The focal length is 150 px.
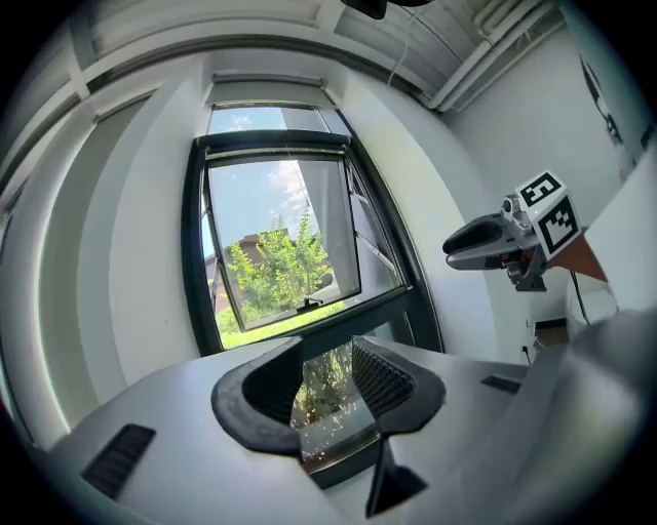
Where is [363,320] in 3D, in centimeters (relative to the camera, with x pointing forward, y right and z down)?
(49.1, 11.0, 19.5)

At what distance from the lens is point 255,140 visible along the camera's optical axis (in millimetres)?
525

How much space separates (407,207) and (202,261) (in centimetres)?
73.5

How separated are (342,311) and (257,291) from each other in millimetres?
417

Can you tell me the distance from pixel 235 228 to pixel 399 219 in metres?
0.703

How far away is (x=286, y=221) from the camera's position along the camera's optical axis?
710 millimetres

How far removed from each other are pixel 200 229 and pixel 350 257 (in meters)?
0.704

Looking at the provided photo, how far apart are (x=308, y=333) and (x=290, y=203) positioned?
0.582 meters

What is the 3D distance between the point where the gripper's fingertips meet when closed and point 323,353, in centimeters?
38.4

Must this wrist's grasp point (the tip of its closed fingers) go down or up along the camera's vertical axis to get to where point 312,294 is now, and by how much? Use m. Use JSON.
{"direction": "down", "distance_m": 0.118}

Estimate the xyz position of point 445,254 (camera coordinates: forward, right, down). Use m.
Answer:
(0.479, 0.403, -0.024)

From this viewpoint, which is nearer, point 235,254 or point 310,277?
point 235,254

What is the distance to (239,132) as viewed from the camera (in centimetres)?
48.8

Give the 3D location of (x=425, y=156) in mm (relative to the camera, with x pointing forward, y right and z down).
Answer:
(434, 331, -369)

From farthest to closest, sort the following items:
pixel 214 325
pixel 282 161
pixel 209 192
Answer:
pixel 282 161 → pixel 209 192 → pixel 214 325

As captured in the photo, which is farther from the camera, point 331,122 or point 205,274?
point 331,122

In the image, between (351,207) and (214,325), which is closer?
(214,325)

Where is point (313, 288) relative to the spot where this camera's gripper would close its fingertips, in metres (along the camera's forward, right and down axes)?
(0.677, -0.095, 0.086)

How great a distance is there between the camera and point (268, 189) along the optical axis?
0.659m

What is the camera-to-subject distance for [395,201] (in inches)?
24.37

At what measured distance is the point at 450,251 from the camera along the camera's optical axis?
0.236 m

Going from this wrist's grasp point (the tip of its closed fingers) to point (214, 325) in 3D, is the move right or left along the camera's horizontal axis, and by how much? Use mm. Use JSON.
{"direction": "left", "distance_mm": 311}

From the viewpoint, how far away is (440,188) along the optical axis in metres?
0.428

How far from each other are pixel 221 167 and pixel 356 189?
654mm

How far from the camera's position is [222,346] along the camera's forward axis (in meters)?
0.330

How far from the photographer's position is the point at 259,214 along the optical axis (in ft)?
2.138

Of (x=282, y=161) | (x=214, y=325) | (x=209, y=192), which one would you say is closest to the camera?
(x=214, y=325)
